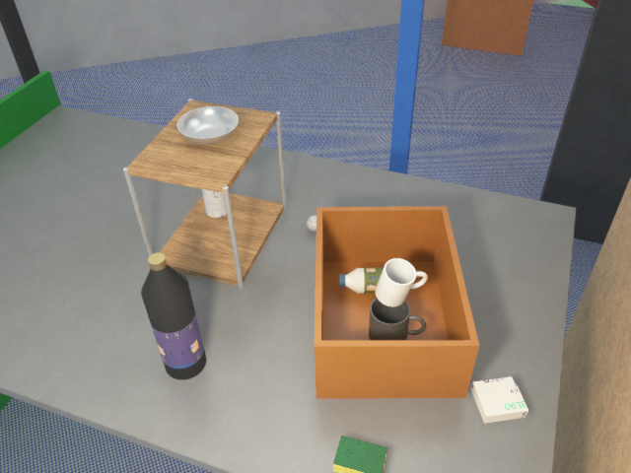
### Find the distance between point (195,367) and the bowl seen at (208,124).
0.56 meters.

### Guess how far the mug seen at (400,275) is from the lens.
1.27 meters.

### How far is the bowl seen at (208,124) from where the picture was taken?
1.41 meters.

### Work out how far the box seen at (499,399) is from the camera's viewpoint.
1.16 meters.

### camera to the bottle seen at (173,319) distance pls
1.12 meters.

